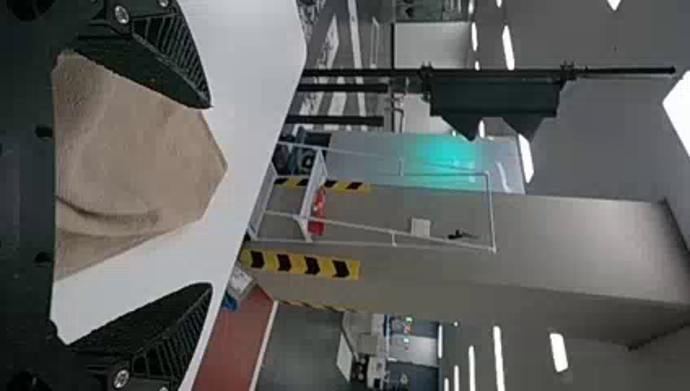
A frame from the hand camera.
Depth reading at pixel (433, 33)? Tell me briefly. 987cm.
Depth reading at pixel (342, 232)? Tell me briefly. 235cm.
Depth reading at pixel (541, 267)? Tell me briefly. 206cm.
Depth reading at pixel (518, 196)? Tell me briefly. 237cm.
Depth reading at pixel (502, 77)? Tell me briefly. 207cm.
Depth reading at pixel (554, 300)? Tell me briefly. 208cm.
